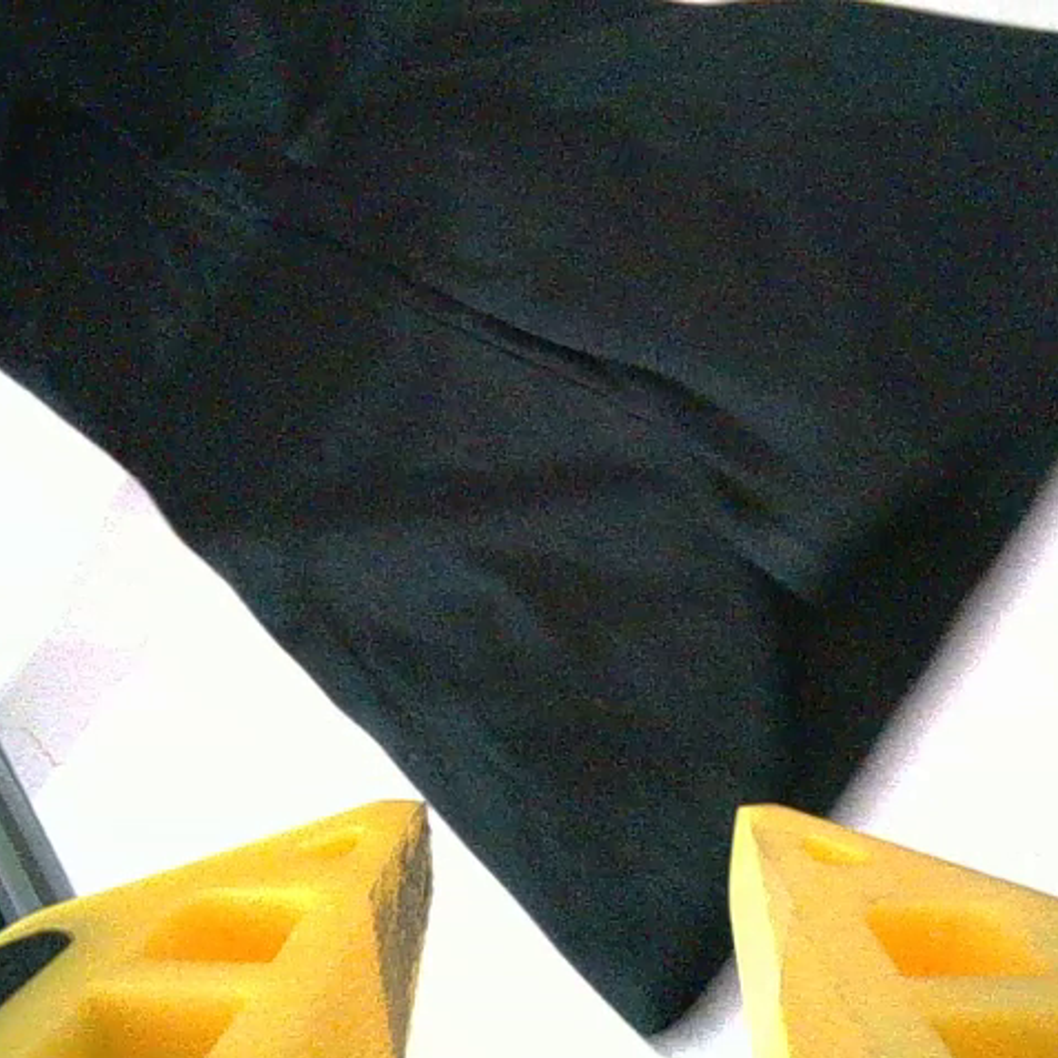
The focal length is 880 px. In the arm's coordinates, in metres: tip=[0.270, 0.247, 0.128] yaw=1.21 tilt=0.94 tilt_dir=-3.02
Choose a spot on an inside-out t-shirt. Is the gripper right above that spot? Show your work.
Inside-out t-shirt: at (531, 333)
Where the gripper would land: (868, 838)
Offset right in the picture ~ -0.084 m
Offset up in the picture ~ 0.145 m
Picture right, in the arm's axes = (cos(yaw), sin(yaw)) = (cos(1.21), sin(1.21)) = (0.353, 0.936)
Picture up, in the arm's axes = (-sin(yaw), cos(yaw)) = (-0.936, 0.353)
Move = offset right * picture right + offset up * picture up = -0.084 * (0.353, 0.936) + 0.145 * (-0.936, 0.353) = (-0.165, -0.027) m
New position = tip + move = (0.270, 0.247) + (-0.165, -0.027) = (0.105, 0.220) m
Distance to move = sqrt((-0.165)**2 + (-0.027)**2) = 0.167 m
Lined up (within 0.02 m)? 0.167 >= 0.02, so no
